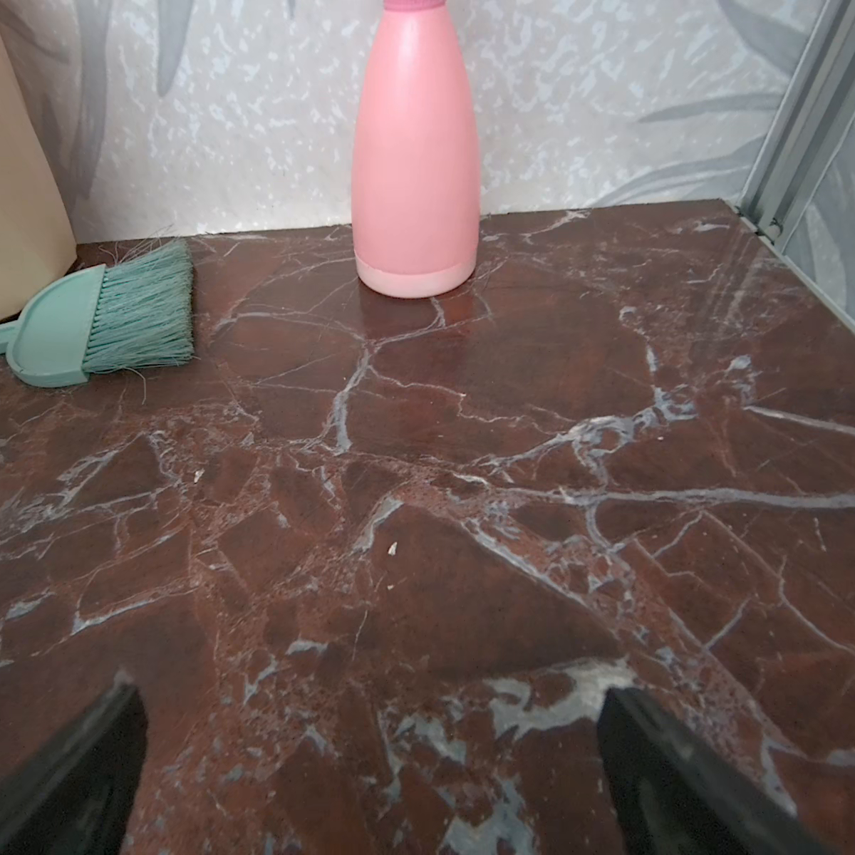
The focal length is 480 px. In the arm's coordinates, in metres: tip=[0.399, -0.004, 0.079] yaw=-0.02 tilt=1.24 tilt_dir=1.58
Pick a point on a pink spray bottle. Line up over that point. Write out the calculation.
Pink spray bottle: pixel (417, 162)
Where the gripper would land: (397, 789)
Offset right in the picture ≈ 0.025 m
Offset up in the picture ≈ 0.255 m
Picture right, in the arm's axes = (cos(yaw), sin(yaw)) = (cos(-0.02), sin(-0.02)) = (1.000, -0.020)
Picture up, in the arm's axes = (-sin(yaw), cos(yaw)) = (0.020, 1.000)
Move = offset right × picture right + offset up × picture up = 0.025 × (1.000, -0.020) + 0.255 × (0.020, 1.000) = (0.030, 0.255) m
Target = tip + move = (0.399, -0.004) + (0.030, 0.255) = (0.429, 0.251) m
Length of the move = √(0.030² + 0.255²) = 0.257 m
Lined up to begin with (within 0.02 m)? 0.257 ≥ 0.02, so no
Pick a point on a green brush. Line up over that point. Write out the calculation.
Green brush: pixel (104, 322)
Where the gripper would land: (397, 789)
Offset right in the picture ≈ -0.182 m
Offset up in the picture ≈ 0.234 m
Picture right, in the arm's axes = (cos(yaw), sin(yaw)) = (cos(-0.02), sin(-0.02)) = (1.000, -0.020)
Picture up, in the arm's axes = (-sin(yaw), cos(yaw)) = (0.020, 1.000)
Move = offset right × picture right + offset up × picture up = -0.182 × (1.000, -0.020) + 0.234 × (0.020, 1.000) = (-0.177, 0.238) m
Target = tip + move = (0.399, -0.004) + (-0.177, 0.238) = (0.222, 0.234) m
Length of the move = √((-0.177)² + 0.238²) = 0.297 m
Lined up to begin with (within 0.02 m)? 0.297 ≥ 0.02, so no
